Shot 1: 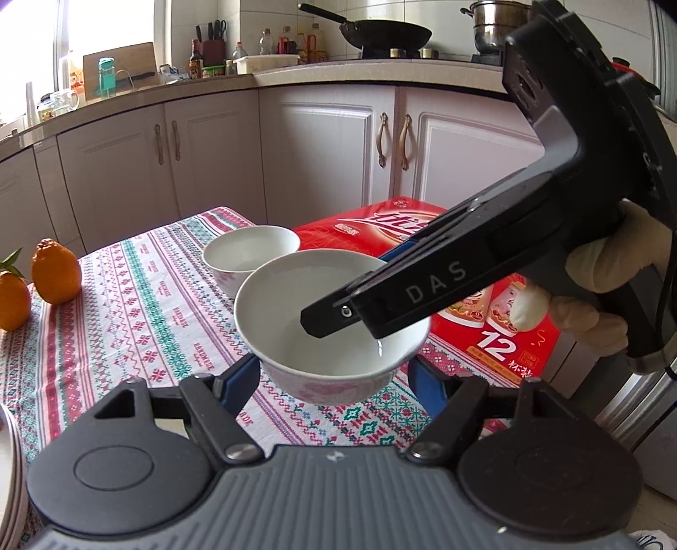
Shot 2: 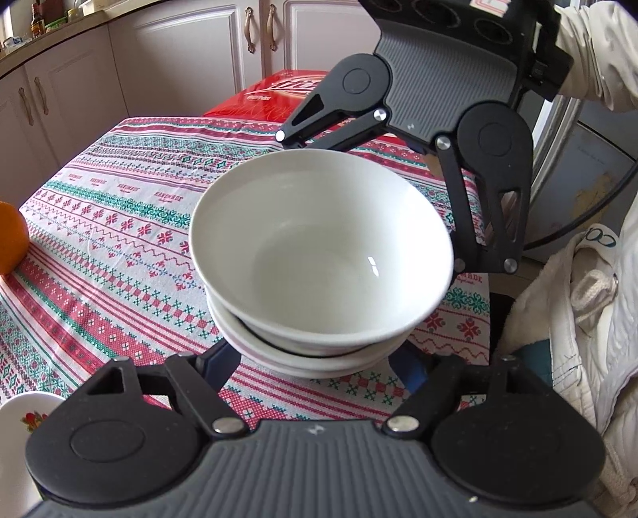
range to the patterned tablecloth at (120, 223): 9.9 in
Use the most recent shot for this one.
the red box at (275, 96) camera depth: 18.5 in
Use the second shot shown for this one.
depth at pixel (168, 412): 2.4 in
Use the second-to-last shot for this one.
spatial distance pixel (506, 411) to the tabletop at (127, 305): 15.7 in
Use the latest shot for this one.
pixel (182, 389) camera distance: 2.9 in
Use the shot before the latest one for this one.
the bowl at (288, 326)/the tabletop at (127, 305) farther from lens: The tabletop
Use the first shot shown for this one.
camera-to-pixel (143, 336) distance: 11.4 in
